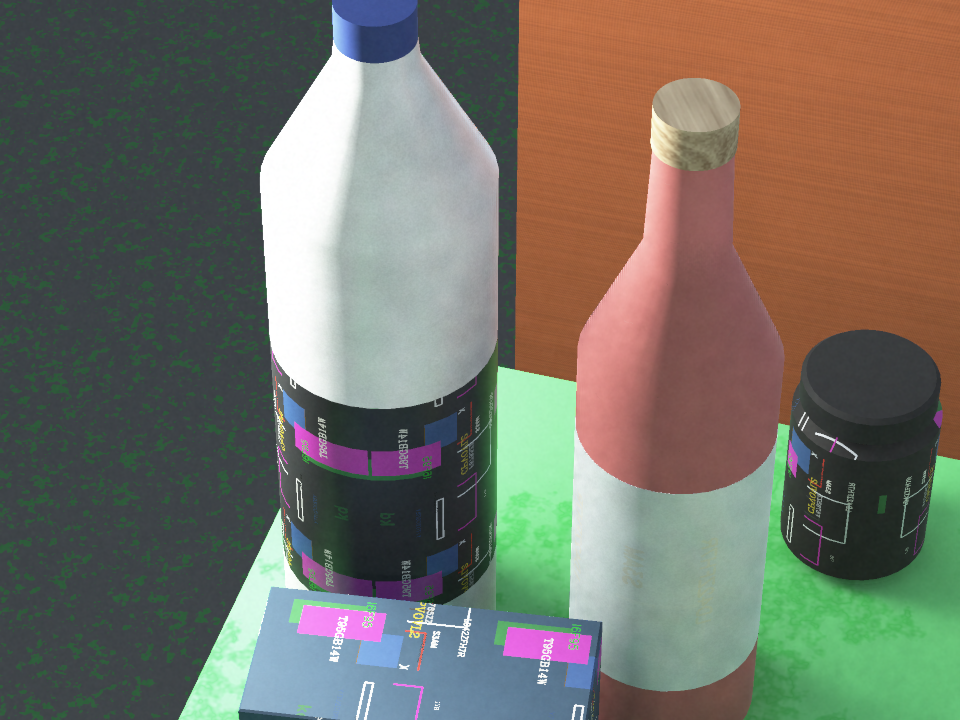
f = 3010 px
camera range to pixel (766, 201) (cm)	166
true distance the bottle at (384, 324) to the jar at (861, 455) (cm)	23
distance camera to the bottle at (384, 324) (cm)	110
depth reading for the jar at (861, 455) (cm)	122
